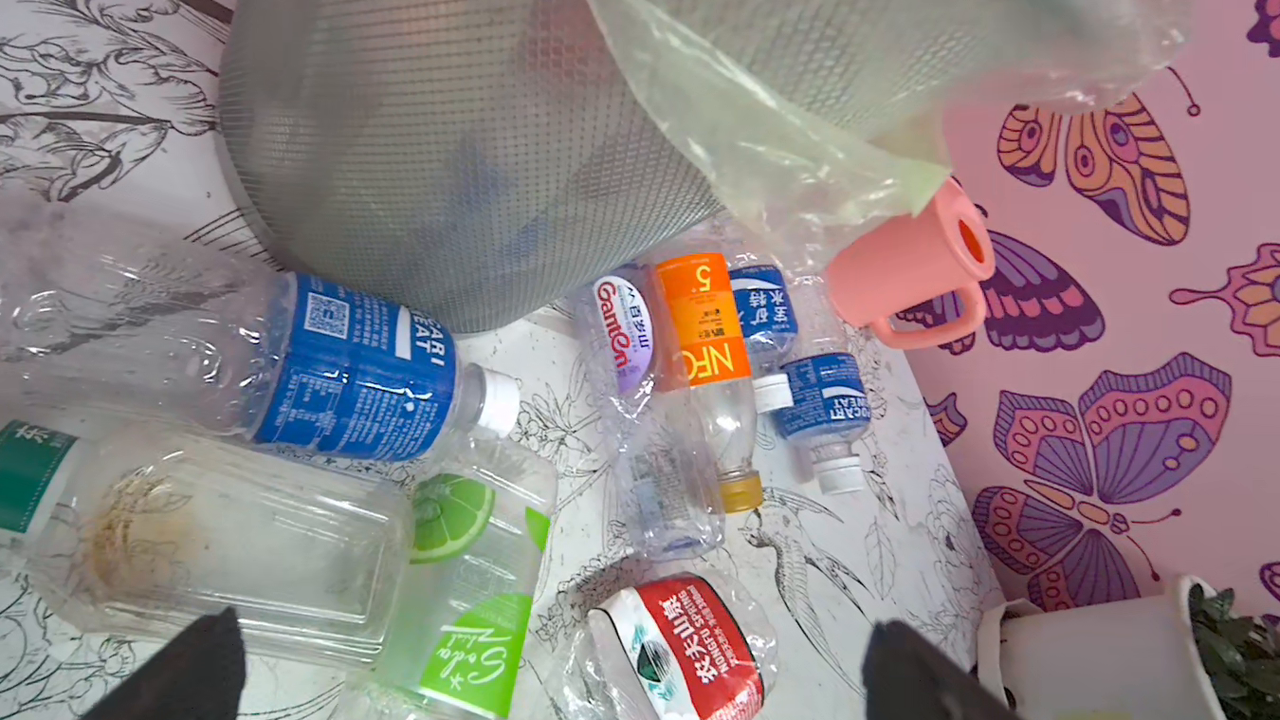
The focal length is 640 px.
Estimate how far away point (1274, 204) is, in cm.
49.7
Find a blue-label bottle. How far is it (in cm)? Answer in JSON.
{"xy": [346, 367], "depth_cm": 24.5}
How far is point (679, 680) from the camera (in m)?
0.313
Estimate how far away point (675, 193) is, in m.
0.213
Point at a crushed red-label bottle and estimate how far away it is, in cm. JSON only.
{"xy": [681, 672], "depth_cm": 31.5}
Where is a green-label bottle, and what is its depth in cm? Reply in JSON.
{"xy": [472, 622], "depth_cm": 24.2}
